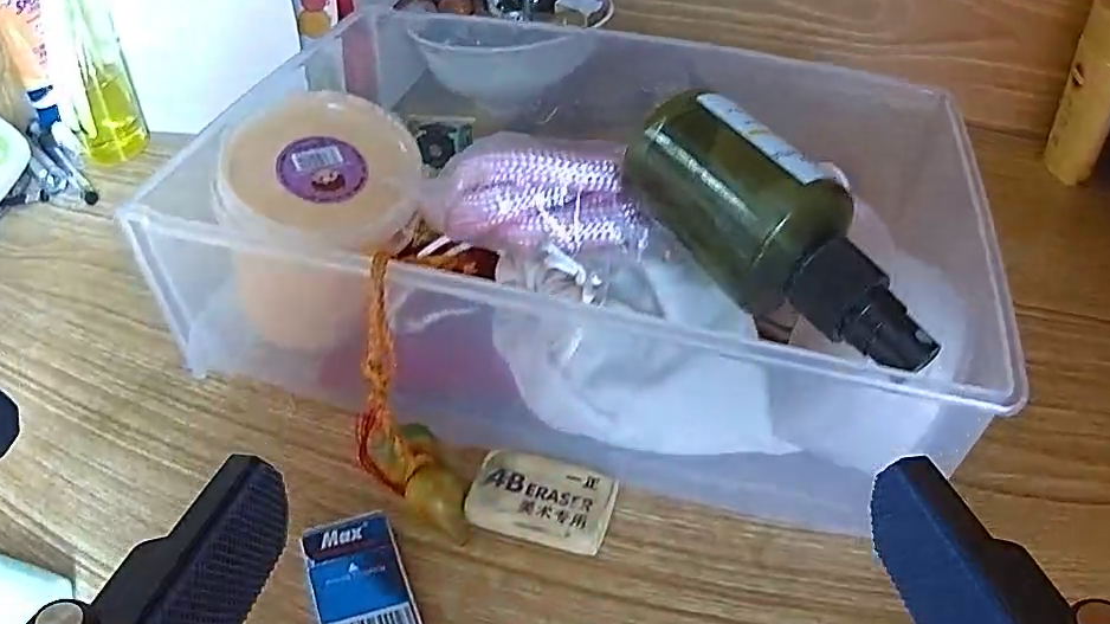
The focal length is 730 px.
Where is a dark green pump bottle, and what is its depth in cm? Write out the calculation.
Pixel: (761, 218)
Edge pixels: (732, 295), (843, 185)
Apparent size = √((843 − 732)² + (295 − 185)²) = 156 px
True size ≈ 3.9 cm
Distance = focal length × true size ÷ apparent size = 730 × 3.9 ÷ 156 = 18.2 cm
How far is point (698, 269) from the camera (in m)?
0.21
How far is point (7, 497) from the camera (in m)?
0.20
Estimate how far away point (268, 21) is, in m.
0.32
